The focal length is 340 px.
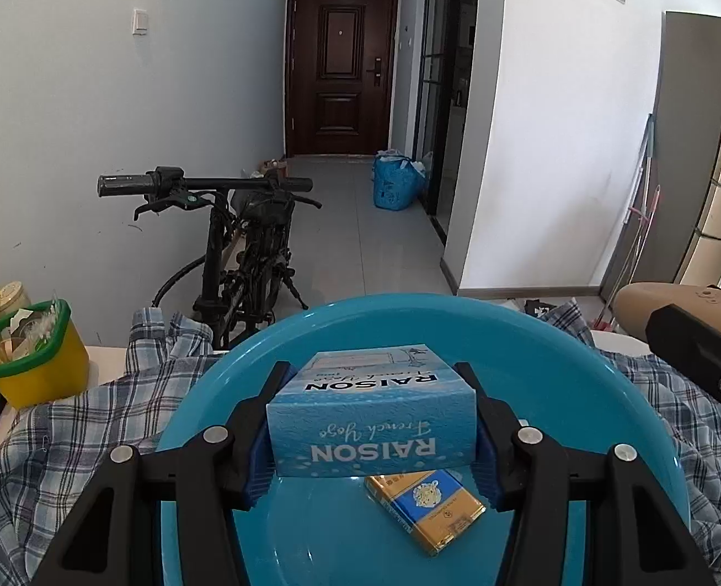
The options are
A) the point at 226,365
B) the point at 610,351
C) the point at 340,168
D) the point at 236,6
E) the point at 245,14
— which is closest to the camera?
the point at 226,365

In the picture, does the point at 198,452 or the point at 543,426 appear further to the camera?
the point at 543,426

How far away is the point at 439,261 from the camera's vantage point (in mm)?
1980

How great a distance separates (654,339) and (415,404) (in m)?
0.09

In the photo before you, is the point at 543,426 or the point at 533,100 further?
the point at 533,100

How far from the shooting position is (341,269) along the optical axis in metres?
1.89

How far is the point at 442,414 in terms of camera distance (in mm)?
83

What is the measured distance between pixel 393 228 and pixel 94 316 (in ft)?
6.29

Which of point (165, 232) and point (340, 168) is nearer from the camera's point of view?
point (165, 232)

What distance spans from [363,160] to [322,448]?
3903 millimetres

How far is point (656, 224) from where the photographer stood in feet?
3.88

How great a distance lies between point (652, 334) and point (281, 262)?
52.03 inches

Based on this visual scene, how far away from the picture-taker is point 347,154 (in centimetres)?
377.6

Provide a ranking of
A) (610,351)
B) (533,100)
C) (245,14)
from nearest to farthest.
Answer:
(610,351), (533,100), (245,14)

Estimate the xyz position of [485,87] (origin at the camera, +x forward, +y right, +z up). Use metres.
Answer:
(1.153, 0.515, 0.852)

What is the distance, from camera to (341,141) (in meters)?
3.67

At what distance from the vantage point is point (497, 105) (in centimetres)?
111.4

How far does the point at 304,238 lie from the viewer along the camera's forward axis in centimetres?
216.0

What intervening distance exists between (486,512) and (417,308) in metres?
0.19

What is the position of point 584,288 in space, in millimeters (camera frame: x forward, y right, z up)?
(1687, 1315, 17)

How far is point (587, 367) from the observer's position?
0.763 feet

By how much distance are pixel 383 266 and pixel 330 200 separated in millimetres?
1038

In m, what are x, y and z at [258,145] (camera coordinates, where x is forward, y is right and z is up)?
(2.468, -0.831, 1.174)
